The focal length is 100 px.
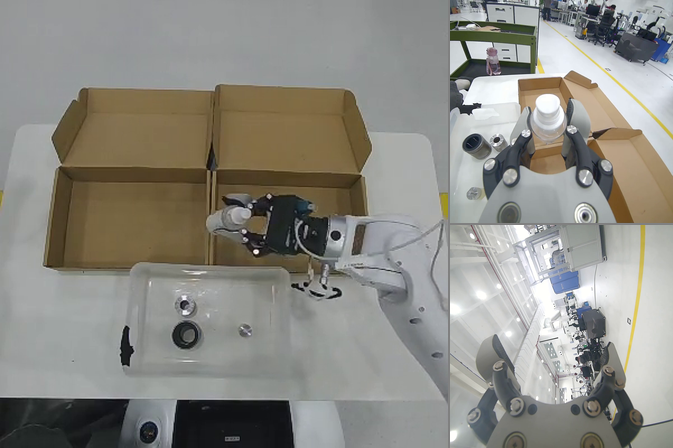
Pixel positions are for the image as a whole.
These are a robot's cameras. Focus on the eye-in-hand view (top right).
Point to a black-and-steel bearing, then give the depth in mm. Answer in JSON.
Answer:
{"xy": [476, 146], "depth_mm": 237}

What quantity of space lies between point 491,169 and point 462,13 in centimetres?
761.2

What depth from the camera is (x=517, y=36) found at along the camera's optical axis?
526 mm

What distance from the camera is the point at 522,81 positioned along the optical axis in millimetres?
449

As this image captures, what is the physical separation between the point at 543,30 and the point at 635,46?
3365 millimetres

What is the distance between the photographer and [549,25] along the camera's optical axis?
453.9 cm

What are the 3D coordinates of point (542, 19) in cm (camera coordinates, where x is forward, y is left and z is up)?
(520.8, 104.0, 516.9)

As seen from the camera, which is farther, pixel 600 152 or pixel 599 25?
pixel 599 25

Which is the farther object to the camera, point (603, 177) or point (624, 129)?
point (624, 129)

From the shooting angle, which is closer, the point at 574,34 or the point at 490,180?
the point at 490,180

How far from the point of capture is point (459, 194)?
218mm

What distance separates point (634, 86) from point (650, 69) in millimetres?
1856

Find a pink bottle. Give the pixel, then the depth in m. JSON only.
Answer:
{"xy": [492, 62], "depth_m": 0.767}

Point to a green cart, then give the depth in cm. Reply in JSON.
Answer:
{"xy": [480, 36], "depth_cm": 48.5}

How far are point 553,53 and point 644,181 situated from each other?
107.54 inches

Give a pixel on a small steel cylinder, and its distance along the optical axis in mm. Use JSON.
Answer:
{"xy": [498, 142], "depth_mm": 272}

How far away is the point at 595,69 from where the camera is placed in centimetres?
223.8

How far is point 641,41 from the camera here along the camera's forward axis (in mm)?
2668

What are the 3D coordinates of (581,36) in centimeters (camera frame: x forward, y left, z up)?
(378.6, -78.3, 291.0)

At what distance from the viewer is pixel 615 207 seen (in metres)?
0.245

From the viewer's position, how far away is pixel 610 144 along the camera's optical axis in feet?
1.097
